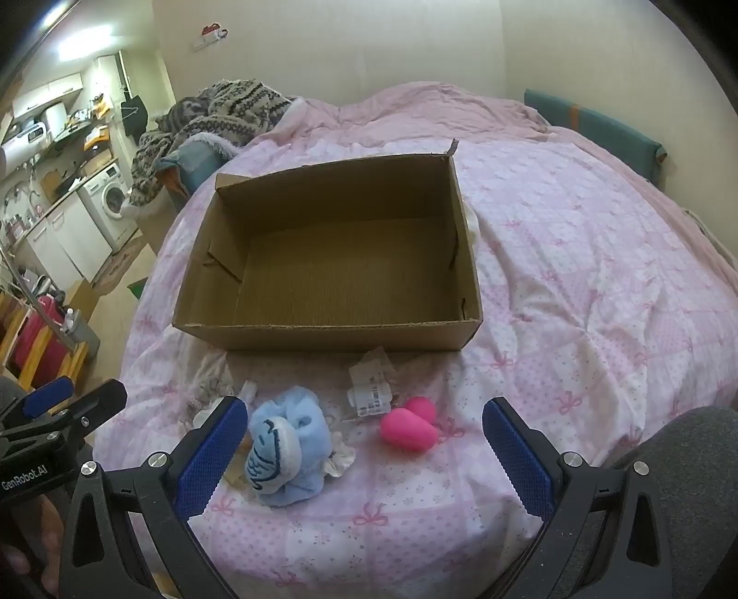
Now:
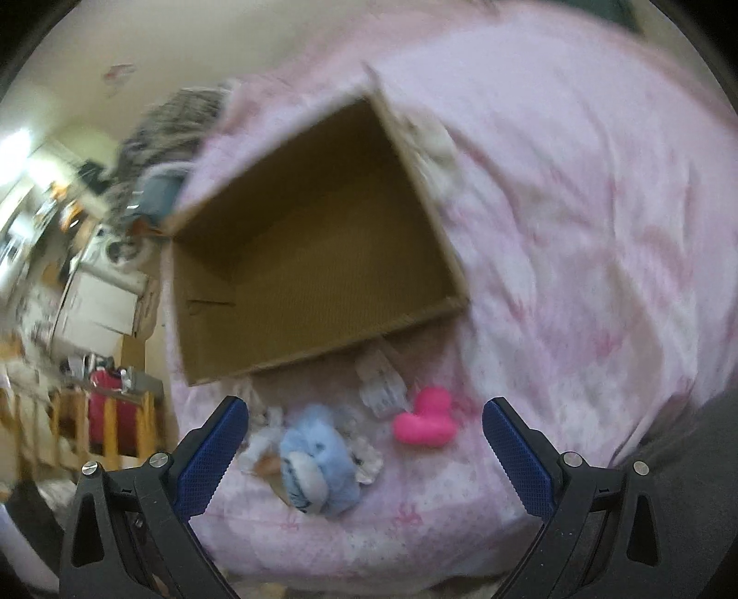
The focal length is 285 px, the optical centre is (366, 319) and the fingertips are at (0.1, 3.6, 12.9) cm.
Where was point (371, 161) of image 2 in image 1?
[416, 212]
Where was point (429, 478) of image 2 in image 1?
[399, 482]
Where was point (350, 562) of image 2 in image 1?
[292, 560]
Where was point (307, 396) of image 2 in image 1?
[287, 384]
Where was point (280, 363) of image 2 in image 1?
[282, 330]
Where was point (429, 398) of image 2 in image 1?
[417, 405]
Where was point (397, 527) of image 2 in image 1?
[359, 526]
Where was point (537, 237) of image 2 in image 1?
[524, 316]
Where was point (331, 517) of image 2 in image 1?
[278, 507]
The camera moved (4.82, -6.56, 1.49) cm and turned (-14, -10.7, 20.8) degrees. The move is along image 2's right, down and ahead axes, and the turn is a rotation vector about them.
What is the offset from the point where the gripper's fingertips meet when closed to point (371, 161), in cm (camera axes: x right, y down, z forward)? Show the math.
In image 1: (416, 212)
Lens distortion: too large to triangulate
Estimated depth ≈ 26.6 cm
Right of the camera ≈ 0.5 cm
Down from the camera ≈ -16.7 cm
From the fingertips = (right, down, depth) - fingertips = (0.5, -16.7, 26.6) - (0.1, 3.6, 12.9) = (0.4, -20.3, 13.7) cm
Is that point where the fingertips would close? no
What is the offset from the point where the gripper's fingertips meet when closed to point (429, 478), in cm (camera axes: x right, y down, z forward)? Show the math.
In image 1: (399, 482)
Lens distortion: significant, but it mostly cancels in the depth
With the camera's turn undone = (399, 482) rotated by (14, 10.7, -20.8) degrees = (490, 377)
Shift in y = 377 - 478 = -101 px
Pixels from centre = 377 - 319 = 58 px
Depth = (focal length × move down - pixels from centre × move ahead) / shift = (285 × (-6.56) - 58 × 1.49) / (-101) = (-1869.6 - 86.42) / (-101) = -1956.02 / (-101) = 19.4 cm
Right of the camera ≈ 4.9 cm
Down from the camera ≈ 12.4 cm
From the fingertips = (right, down, depth) - fingertips = (4.9, 12.4, 19.4) - (0.1, 3.6, 12.9) = (4.8, 8.8, 6.5) cm
Is that point where the fingertips would close? no
